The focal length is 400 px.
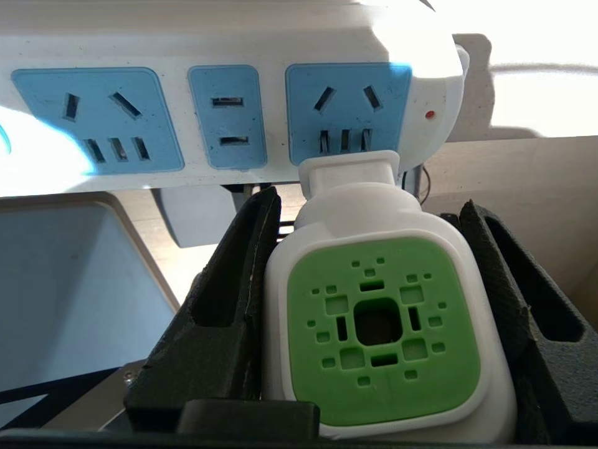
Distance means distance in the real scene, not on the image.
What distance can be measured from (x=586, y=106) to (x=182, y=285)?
1.492 m

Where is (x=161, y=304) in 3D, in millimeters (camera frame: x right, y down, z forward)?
(-472, 276, 1442)

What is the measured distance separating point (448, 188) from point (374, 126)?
1.207 metres

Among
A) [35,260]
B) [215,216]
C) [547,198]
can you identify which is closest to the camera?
[215,216]

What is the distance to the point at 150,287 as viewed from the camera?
1.370m

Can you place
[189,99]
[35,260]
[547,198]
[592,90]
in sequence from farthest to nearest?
[547,198]
[35,260]
[592,90]
[189,99]

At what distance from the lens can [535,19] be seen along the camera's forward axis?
12.3 centimetres

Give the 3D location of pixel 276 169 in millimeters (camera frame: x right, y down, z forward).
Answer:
(-7, -17, 124)

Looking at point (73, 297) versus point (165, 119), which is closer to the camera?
point (165, 119)

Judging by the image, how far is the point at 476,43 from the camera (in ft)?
0.423

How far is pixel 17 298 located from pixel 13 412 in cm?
81.6

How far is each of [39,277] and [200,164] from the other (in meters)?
1.104

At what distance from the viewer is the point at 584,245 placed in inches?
57.00

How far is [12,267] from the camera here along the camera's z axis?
3.485 feet

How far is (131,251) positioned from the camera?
127.1 centimetres

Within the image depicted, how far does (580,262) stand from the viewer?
1.526 meters

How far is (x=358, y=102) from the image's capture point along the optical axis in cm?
10.9

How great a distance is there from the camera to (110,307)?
3.750ft

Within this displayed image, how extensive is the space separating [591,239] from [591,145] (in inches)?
20.23

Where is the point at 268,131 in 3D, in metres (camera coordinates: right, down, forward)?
(-0.008, -0.026, 0.114)

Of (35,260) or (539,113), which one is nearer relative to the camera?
(539,113)

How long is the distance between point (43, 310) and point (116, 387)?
80.0cm

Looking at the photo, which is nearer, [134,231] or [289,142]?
[289,142]
